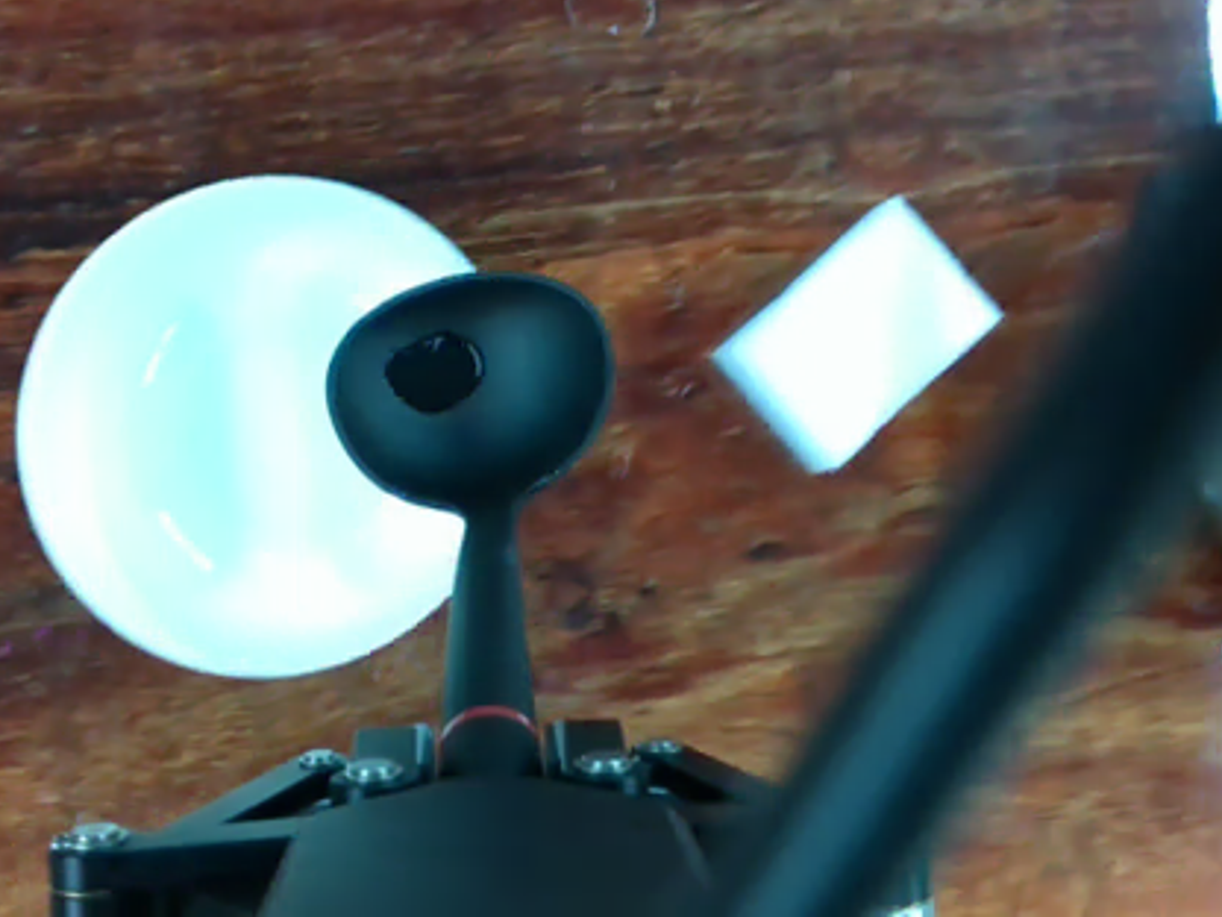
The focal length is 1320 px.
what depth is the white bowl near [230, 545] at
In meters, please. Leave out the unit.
0.555
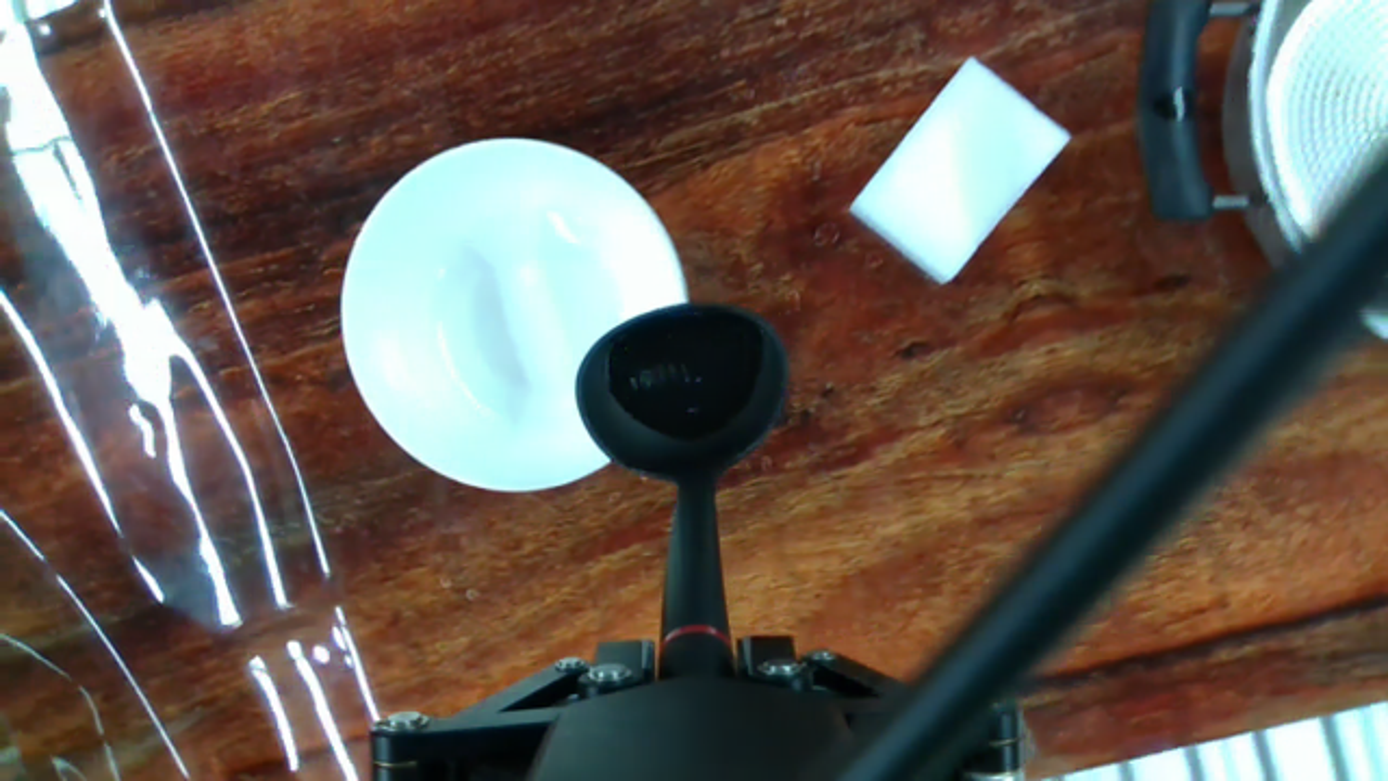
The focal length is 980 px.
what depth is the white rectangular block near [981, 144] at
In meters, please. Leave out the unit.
0.537
